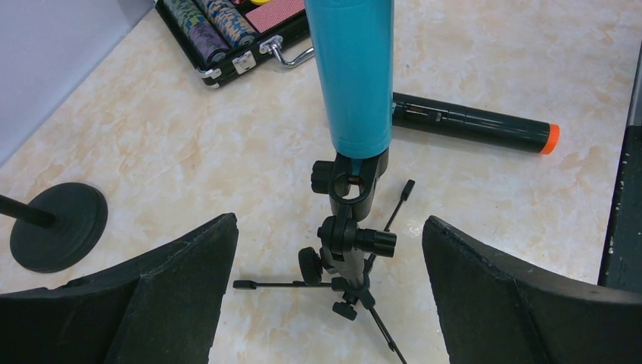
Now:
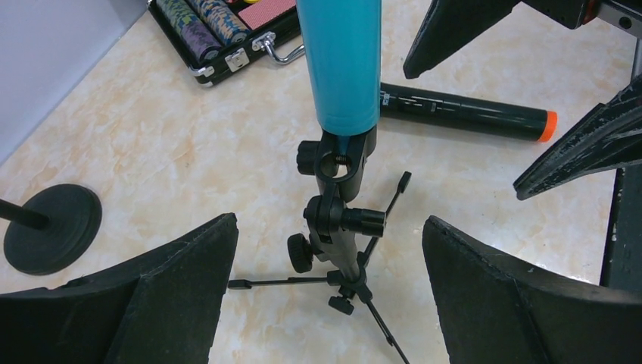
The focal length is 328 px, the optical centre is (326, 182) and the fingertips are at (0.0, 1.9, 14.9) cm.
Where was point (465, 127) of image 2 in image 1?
[468, 137]
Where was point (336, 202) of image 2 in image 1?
[350, 223]
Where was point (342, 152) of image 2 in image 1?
[355, 173]
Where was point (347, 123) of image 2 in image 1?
[360, 148]
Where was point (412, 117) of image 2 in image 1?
[417, 126]
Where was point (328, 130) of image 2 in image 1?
[341, 153]
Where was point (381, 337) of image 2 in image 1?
[383, 342]
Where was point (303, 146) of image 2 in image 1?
[316, 166]
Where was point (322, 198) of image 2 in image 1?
[336, 218]
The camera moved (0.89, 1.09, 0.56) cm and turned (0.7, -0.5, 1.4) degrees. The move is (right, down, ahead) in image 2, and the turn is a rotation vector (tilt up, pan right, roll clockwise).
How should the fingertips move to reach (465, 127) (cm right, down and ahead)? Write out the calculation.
Match in image 1: (468, 137)
Lens distortion: small, but the point shifts too little to triangulate reliably
Depth ≈ 35.4 cm
Right of the camera = (x - centre x) · depth / focal length = (465 - 326) · 35.4 / 328 = 15.0 cm
Down from the camera = (y - centre y) · depth / focal length = (127 - 182) · 35.4 / 328 = -5.9 cm
From the fingertips = (right, down, depth) - fingertips = (15.0, -5.9, 35.4) - (0.0, 1.9, 14.9) = (15.0, -7.8, 20.5) cm
If I closed now, would that point be between the fingertips? no
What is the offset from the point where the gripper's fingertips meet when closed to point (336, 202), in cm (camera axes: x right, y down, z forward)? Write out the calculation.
Match in image 1: (350, 223)
Lens distortion: small
Without the rotation = (350, 223) rotated by (-0.7, 0.5, -1.4) degrees = (354, 226)
Disparity in y = 226 - 202 = 24 px
Pixels from centre = 226 - 182 = 44 px
Depth = (focal length · move down - pixels from centre · move ahead) / disparity = (328 · 1.09 - 44 · 0.56) / 24 = (357.52 - 24.64) / 24 = 332.88 / 24 = 13.9 cm
Right of the camera = (x - centre x) · depth / focal length = (336 - 326) · 13.9 / 328 = 0.4 cm
Down from the camera = (y - centre y) · depth / focal length = (202 - 182) · 13.9 / 328 = 0.8 cm
From the fingertips = (right, down, depth) - fingertips = (0.4, 0.8, 13.9) - (0.0, 1.9, 14.9) = (0.4, -1.1, -1.0) cm
If I closed now, would that point be between the fingertips? maybe
